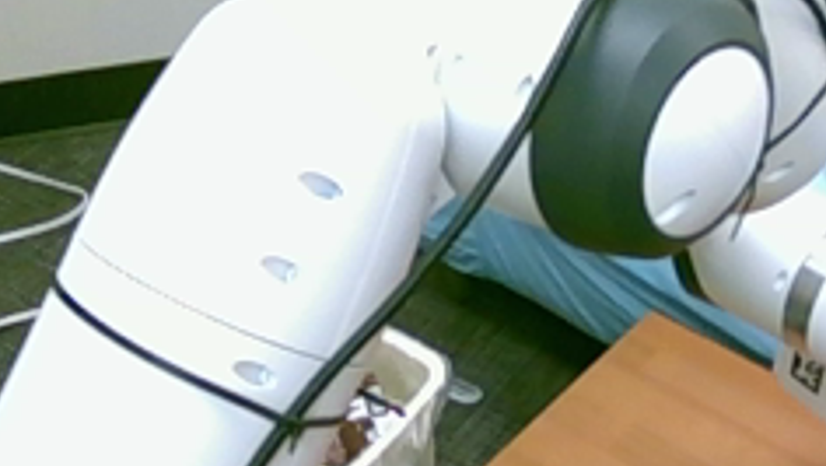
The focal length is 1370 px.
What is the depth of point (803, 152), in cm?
62.7
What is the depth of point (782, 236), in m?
0.844
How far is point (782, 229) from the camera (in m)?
0.846
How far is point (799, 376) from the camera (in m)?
1.047
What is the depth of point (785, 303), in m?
0.842
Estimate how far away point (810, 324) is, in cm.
83.5
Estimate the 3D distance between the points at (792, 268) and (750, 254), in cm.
3.0
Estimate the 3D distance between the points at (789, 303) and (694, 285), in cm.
7.6
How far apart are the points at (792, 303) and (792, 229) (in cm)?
4.6
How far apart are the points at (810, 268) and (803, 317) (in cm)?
3.0
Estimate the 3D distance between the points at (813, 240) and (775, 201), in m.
0.183
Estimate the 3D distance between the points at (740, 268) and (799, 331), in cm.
5.5
